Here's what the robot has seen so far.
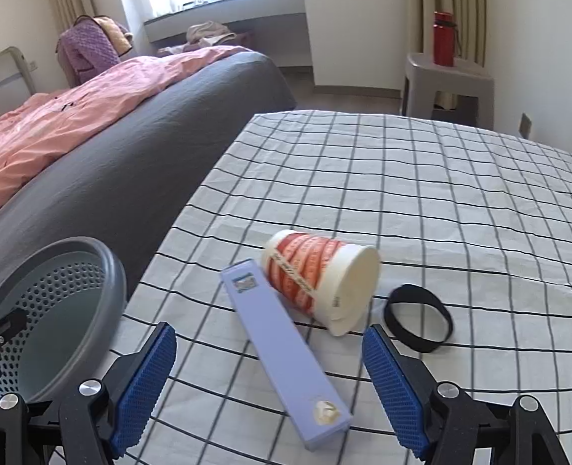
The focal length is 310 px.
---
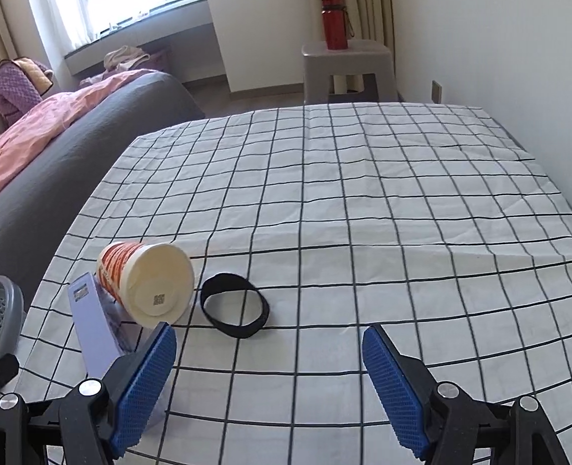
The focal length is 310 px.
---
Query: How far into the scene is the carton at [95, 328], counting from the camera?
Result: roughly 199 millimetres
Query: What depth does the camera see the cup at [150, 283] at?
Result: roughly 218 millimetres
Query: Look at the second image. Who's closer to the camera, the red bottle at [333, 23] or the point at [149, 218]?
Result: the point at [149, 218]
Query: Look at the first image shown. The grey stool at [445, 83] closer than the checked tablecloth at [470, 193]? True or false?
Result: false
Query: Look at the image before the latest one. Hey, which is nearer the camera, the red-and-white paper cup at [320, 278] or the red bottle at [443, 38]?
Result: the red-and-white paper cup
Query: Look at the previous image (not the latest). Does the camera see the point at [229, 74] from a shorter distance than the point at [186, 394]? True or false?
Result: false
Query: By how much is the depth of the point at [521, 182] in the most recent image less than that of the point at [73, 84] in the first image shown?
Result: 1191 millimetres
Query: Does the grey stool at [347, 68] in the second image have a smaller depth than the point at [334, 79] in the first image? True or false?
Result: true
